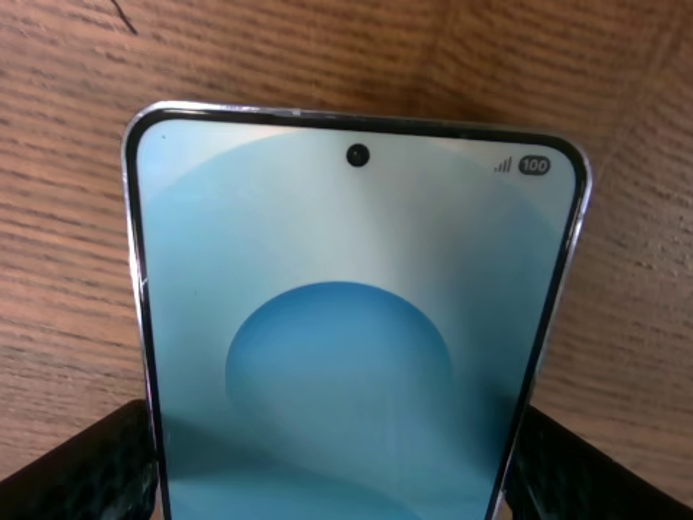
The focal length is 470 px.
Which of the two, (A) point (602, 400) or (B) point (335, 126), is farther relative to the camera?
(A) point (602, 400)

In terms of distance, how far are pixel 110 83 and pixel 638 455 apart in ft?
0.45

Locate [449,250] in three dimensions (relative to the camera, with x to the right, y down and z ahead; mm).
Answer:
(16, -1, 73)

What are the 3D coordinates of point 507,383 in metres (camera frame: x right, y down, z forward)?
(0.028, 0.022, 0.082)

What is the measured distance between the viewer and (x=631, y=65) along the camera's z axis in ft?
0.26

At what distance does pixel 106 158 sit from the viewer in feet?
0.26

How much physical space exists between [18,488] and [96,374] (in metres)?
0.04

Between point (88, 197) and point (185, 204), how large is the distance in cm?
2.4

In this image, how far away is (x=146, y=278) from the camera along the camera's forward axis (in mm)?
74

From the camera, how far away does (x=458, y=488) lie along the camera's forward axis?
91 mm

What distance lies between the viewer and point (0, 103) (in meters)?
0.07

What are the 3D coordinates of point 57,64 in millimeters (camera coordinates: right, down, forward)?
(-46, -31, 73)

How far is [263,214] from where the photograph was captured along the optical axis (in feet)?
0.23

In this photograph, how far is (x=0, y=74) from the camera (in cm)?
7.3

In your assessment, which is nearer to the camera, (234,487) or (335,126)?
(335,126)

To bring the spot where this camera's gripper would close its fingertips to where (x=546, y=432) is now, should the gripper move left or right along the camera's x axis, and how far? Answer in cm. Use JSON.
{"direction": "right", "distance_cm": 3.8}

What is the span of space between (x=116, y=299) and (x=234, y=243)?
3.3cm

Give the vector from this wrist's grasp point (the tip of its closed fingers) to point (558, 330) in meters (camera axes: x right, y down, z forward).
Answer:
(0.047, -0.020, 0.002)

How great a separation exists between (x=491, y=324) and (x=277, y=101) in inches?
2.01

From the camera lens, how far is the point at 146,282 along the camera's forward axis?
74 millimetres

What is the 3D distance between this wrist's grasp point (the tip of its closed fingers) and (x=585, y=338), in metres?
0.06

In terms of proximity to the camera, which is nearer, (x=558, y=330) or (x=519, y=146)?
(x=519, y=146)

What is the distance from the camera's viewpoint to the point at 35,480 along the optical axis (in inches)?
2.39

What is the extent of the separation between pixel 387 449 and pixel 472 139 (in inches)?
2.26
